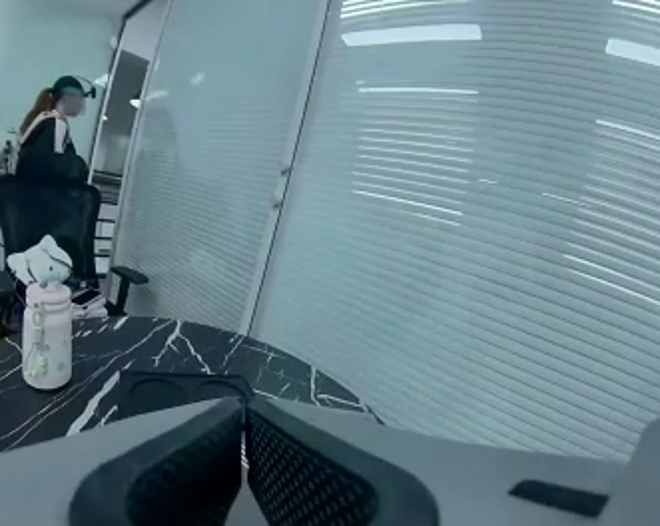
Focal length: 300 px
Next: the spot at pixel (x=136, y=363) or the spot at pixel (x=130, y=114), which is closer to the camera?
spot at pixel (x=136, y=363)
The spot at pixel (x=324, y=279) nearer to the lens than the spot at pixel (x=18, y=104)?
Yes
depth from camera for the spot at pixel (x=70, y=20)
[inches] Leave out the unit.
49.6
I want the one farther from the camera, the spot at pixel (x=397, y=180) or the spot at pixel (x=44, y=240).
spot at pixel (x=44, y=240)
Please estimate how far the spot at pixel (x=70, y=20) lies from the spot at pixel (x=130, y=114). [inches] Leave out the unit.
35.0
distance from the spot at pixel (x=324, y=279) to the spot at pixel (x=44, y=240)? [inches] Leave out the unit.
44.0
